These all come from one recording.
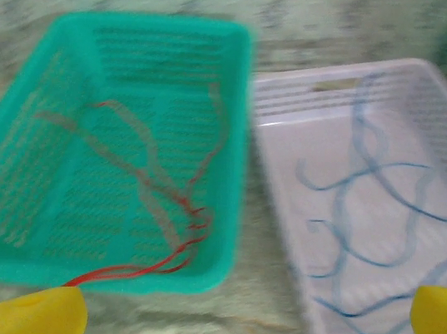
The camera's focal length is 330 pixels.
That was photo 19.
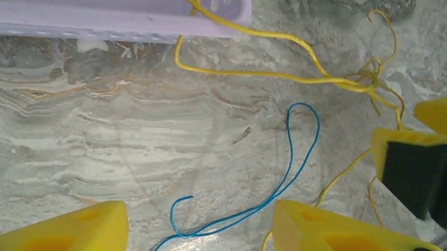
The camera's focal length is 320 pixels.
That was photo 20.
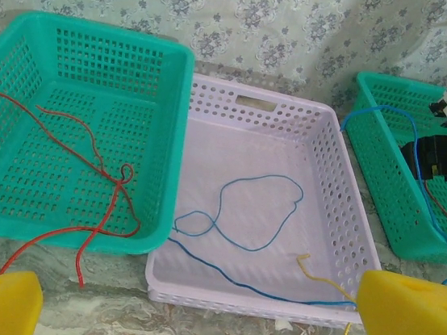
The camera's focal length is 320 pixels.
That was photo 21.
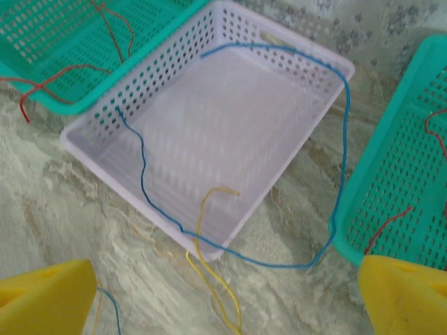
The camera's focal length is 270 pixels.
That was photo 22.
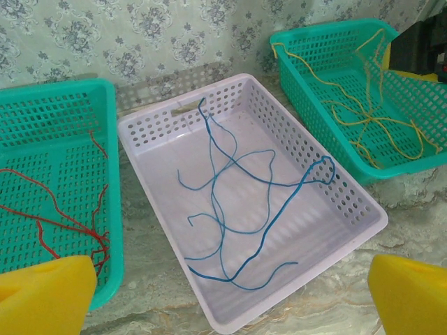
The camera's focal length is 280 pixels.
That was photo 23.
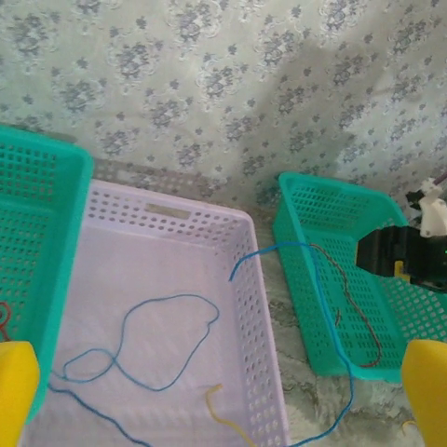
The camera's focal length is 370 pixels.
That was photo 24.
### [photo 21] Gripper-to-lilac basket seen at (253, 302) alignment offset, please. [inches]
2.1 inches to the right and 6.6 inches down, then it's aligned.

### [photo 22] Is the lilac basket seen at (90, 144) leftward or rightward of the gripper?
My answer: left.

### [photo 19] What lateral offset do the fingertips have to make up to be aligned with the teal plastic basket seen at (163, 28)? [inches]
Maybe 4.4 inches to the left.

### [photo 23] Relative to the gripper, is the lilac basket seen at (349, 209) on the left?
no

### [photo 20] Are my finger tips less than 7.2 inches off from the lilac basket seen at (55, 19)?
yes

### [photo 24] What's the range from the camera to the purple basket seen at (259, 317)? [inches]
Close to 18.3 inches.

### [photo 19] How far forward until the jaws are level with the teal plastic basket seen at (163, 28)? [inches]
16.1 inches more.

